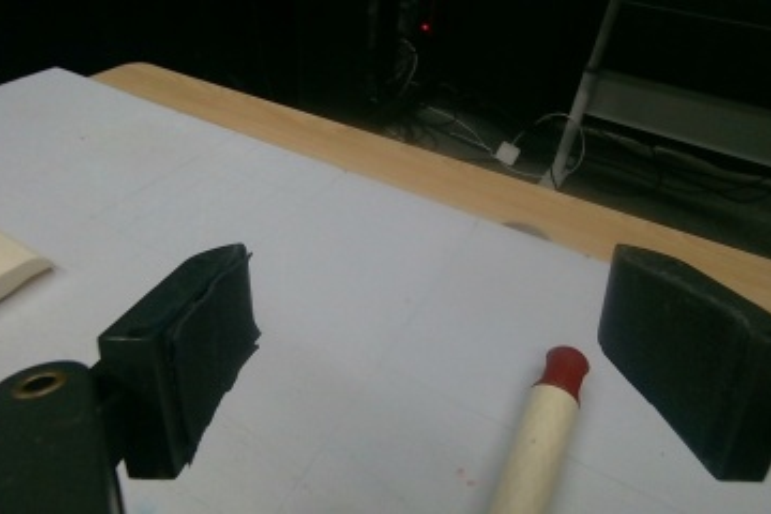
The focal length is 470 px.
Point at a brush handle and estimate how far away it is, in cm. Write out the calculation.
Pixel: (542, 435)
Edge pixels: (520, 426), (567, 443)
Apparent span = sqrt((567 - 520)**2 + (443 - 426)**2) = 50 px
True span ~ 2.1 cm
Distance from the camera = focal length * true span / apparent span = 470 * 2.1 / 50 = 19.7 cm
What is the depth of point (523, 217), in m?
0.385
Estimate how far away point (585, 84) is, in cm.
140.8
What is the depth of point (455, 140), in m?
1.847
